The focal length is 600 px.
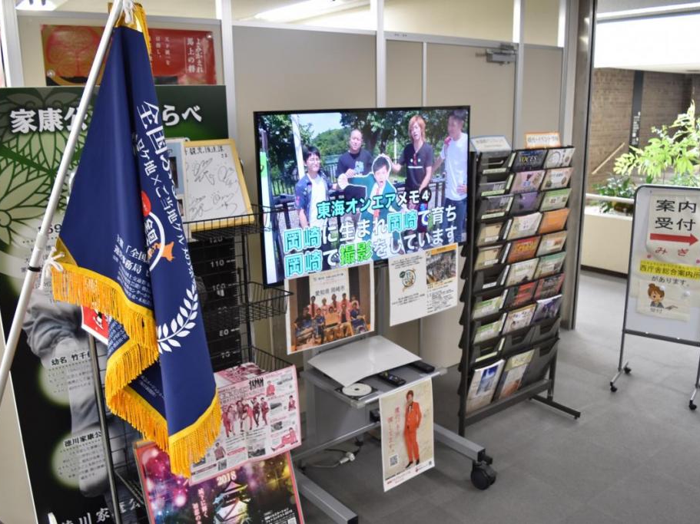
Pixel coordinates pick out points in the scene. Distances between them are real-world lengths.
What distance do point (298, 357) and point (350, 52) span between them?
62.0 inches

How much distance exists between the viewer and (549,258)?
3.30 m

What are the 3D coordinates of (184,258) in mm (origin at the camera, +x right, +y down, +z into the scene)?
(-431, -8, 1550)

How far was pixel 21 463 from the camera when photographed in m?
2.30

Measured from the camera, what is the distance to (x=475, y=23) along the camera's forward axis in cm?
427

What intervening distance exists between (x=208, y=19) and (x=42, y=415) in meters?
1.66

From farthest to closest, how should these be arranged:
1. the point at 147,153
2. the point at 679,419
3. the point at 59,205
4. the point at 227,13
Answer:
the point at 679,419 → the point at 227,13 → the point at 59,205 → the point at 147,153

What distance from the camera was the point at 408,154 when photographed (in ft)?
8.91

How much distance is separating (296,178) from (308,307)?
537 mm

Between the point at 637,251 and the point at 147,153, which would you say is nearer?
the point at 147,153

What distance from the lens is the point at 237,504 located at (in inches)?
83.5

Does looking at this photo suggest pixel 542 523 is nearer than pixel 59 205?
No

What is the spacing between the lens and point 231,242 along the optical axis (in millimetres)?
2295

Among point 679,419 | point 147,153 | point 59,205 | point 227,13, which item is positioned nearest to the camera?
point 147,153

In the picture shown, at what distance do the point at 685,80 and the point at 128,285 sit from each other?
12.5 m

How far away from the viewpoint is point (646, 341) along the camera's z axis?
4.50 metres

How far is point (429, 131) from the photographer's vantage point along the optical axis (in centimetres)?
278

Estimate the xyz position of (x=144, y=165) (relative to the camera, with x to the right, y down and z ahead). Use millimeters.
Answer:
(-516, -244, 1493)

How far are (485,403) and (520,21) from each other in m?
2.39

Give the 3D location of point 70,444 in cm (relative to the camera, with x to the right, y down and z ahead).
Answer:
(-101, 66, 214)

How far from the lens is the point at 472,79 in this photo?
3.62 m

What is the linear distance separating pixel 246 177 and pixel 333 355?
2.95ft

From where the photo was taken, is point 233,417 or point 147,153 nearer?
point 147,153
